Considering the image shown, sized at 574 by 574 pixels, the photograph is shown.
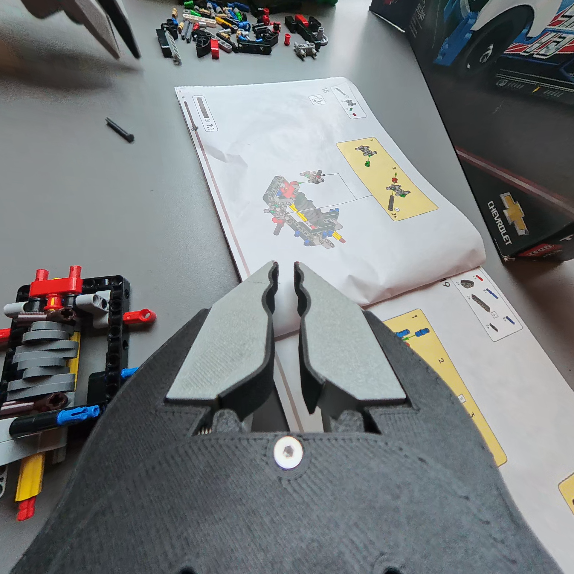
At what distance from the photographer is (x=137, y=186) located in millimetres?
191

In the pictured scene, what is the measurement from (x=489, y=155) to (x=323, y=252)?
0.195 metres

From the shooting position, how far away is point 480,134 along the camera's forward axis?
0.234m

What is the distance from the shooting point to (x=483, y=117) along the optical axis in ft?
0.757

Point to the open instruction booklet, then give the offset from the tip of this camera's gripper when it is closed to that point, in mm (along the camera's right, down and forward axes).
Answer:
(310, 140), offset (24, -129, 82)

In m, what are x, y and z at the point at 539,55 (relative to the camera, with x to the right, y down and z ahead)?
(0.197, -0.181, 0.188)

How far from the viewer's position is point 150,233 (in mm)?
177

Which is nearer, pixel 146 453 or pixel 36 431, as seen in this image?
pixel 146 453

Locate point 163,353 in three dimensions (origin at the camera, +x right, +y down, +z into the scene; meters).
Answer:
(-0.039, 0.021, 0.077)

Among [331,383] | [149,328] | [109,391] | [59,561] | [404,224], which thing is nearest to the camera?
[59,561]

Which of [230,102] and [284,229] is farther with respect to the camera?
[230,102]

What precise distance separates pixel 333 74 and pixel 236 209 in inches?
9.23

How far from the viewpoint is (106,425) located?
0.058m

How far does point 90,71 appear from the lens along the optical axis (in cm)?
23.4

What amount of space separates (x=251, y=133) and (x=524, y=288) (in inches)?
10.80

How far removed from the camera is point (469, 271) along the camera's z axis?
7.74 inches

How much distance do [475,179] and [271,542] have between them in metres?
0.310

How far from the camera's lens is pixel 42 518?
112 mm
